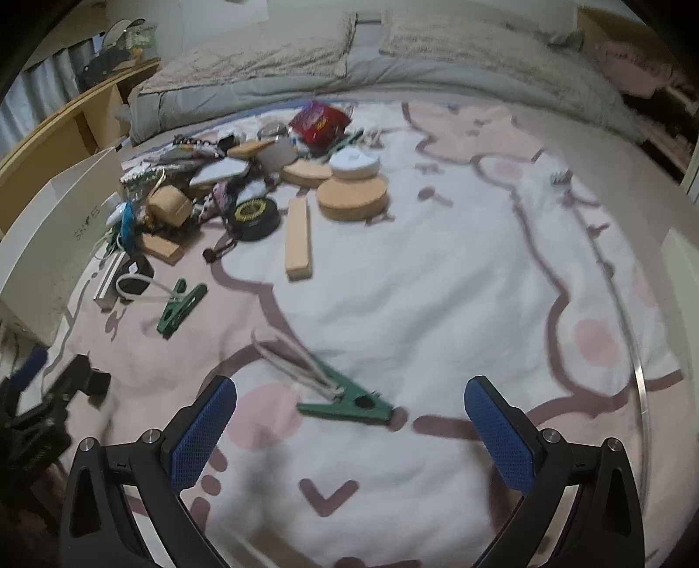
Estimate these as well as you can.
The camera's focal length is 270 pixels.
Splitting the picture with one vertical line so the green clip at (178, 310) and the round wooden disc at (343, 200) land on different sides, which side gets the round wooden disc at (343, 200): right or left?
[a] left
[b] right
b
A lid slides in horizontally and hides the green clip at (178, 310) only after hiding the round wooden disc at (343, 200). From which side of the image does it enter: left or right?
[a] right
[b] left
a
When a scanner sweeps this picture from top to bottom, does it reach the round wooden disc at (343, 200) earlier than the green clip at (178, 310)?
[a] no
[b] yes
b
